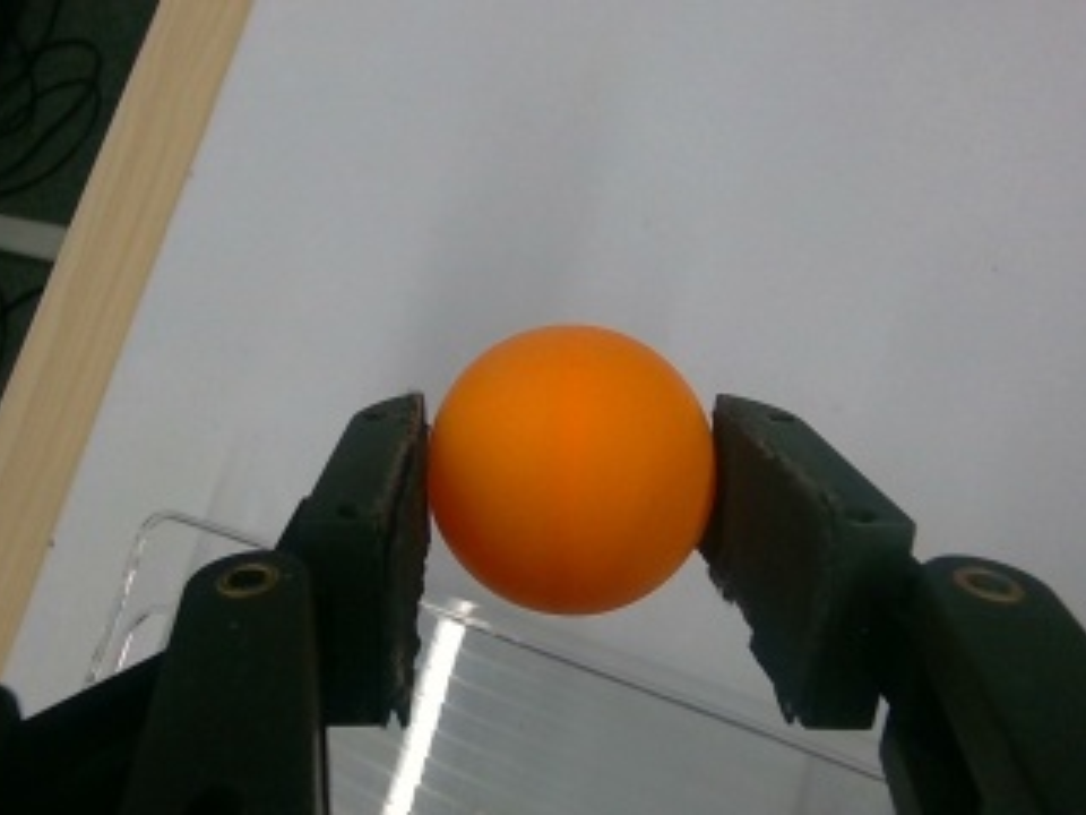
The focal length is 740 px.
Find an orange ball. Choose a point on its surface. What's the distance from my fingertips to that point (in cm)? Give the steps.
Where the fingertips would meet: pixel (568, 456), depth ≈ 11.4 cm
Orange ball: pixel (571, 456), depth ≈ 8.1 cm
Forward = object depth - fingertip depth = 8.1 - 11.4 = -3.3 cm
Right of the fingertips ≈ -0.2 cm
Down from the fingertips ≈ -0.2 cm
Straight-line distance = sqrt(forward^2 + right^2 + down^2) = sqrt((-3.3)^2 + (-0.2)^2 + (-0.2)^2) = 3.3 cm
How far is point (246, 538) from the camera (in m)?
0.34
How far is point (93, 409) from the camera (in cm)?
40.1
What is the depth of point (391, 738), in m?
0.29
